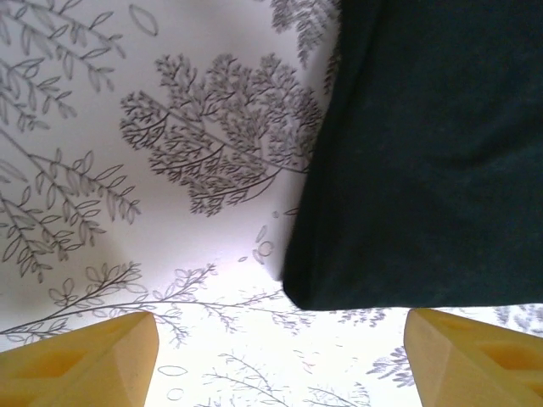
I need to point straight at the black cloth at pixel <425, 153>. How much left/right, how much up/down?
Shift it 6.5 centimetres to the right and 2.8 centimetres up.
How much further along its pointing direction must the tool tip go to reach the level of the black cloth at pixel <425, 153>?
7.2 centimetres more.
